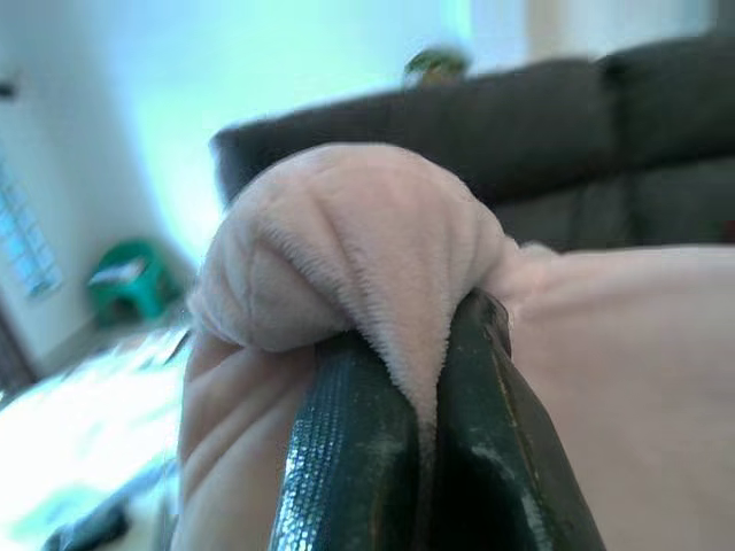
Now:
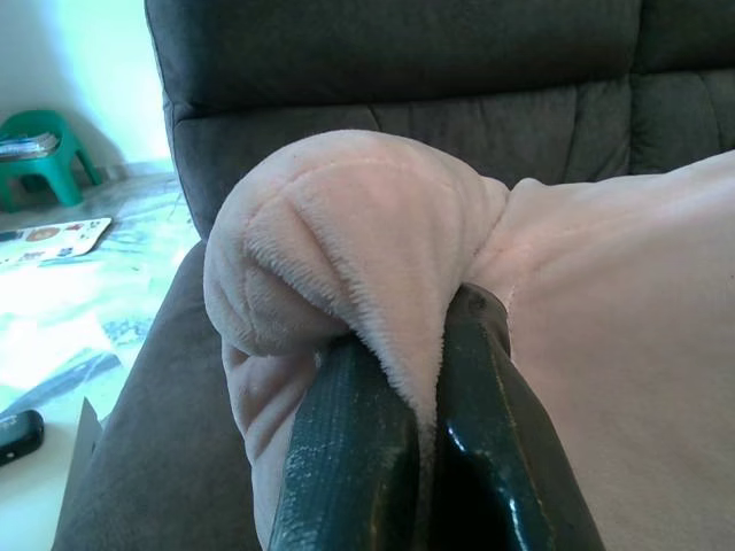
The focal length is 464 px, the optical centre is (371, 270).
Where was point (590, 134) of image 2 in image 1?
[590, 228]
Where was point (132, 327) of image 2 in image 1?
hidden
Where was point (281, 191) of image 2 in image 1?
moved
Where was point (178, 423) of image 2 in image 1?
hidden
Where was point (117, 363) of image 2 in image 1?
hidden
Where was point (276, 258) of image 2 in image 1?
moved
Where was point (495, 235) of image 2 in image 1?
moved
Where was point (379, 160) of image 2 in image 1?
moved
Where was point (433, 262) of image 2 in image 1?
moved
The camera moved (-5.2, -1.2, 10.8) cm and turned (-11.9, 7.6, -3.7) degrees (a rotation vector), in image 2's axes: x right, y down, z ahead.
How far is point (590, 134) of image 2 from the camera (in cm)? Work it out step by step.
In image 1: (590, 228)
Lens distortion: small
Without the rotation = (590, 228) rotated by (11.9, -7.6, 3.7) degrees = (530, 145)
Disparity in x = 530 - 590 = -60 px
Pixels from centre = 530 - 371 = 159 px
Depth = (focal length × move right - pixels from centre × move ahead) / disparity = (464 × (-5.2) - 159 × 10.8) / (-60) = (-2412.8 - 1717.2) / (-60) = -4130 / (-60) = 68.8 cm
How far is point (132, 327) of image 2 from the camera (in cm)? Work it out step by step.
In image 1: hidden, so can't triangulate
Estimated depth ≈ 141.7 cm
